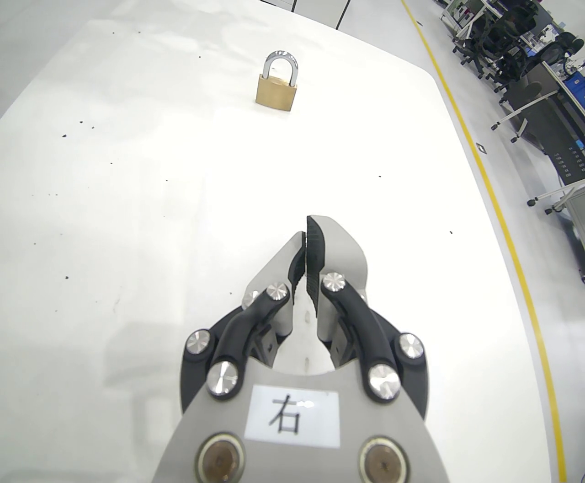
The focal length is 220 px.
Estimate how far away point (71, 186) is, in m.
0.167
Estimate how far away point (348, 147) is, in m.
0.282
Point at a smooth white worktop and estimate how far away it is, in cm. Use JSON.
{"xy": [137, 182], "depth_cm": 18.5}
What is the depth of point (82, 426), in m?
0.111
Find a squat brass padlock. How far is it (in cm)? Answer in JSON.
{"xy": [277, 87], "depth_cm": 25.1}
